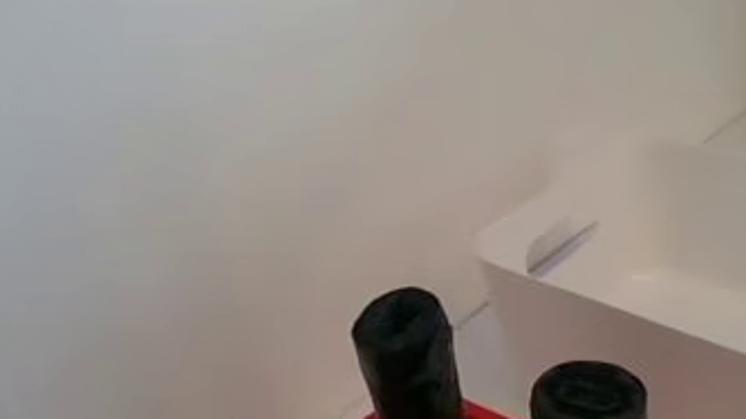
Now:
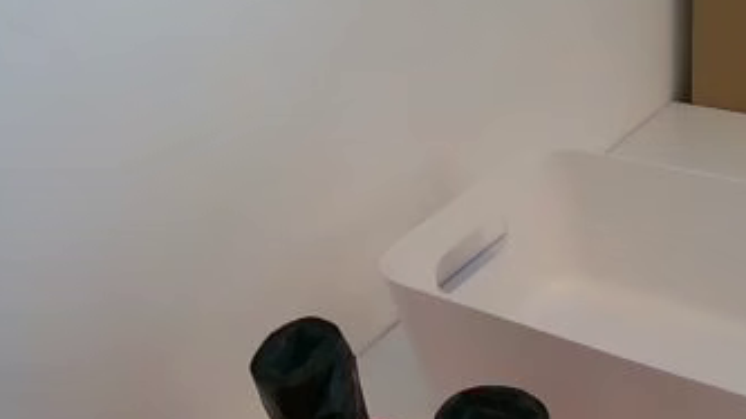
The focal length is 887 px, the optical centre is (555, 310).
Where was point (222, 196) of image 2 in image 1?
[326, 171]
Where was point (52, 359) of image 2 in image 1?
[162, 320]
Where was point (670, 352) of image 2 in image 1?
out of view
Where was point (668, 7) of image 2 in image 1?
out of view
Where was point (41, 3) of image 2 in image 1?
out of view
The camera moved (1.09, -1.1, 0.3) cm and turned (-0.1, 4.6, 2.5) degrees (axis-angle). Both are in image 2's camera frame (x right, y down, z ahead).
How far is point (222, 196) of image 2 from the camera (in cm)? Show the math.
Same point in image 1: (326, 171)
Lens distortion: small
Corrected for the turn = (326, 171) rotated by (0.1, -4.6, -2.5) degrees = (242, 178)
Disparity in x = 242 - 222 = 20 px
Pixels from centre = 242 - 555 = -313 px
Depth = (focal length · move right - pixels from centre · move ahead) / disparity = (887 · 1.09 - (-313) · 0.3) / 20 = (966.83 - (-93.9)) / 20 = 1060.73 / 20 = 53.0 cm
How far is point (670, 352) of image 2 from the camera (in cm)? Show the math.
Same point in image 1: out of view, so can't triangulate
Estimated depth ≈ 62.7 cm
